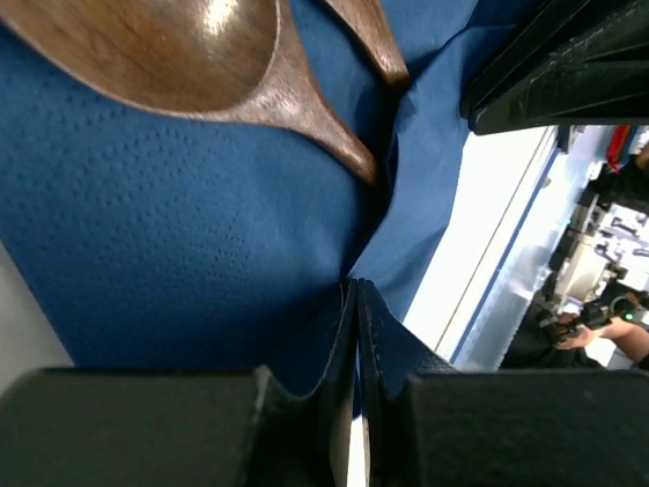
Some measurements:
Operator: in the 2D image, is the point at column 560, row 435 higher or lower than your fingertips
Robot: lower
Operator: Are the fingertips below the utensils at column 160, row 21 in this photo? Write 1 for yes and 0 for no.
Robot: 1
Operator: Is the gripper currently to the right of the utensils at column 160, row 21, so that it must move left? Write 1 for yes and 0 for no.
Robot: 1
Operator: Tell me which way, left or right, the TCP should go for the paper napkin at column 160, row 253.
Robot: left
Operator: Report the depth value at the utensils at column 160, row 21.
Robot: ~6.0 cm
